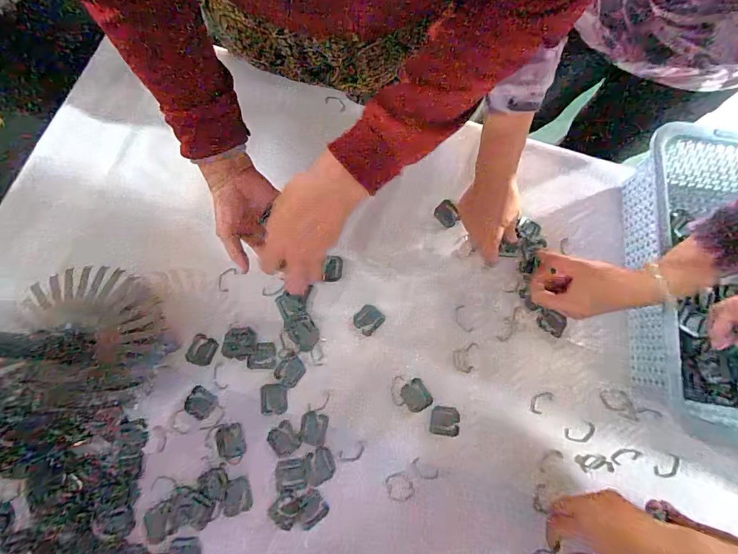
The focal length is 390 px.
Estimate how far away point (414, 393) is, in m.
0.53
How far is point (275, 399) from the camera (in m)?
0.52
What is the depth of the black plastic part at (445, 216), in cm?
58.7
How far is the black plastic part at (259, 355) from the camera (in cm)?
53.8
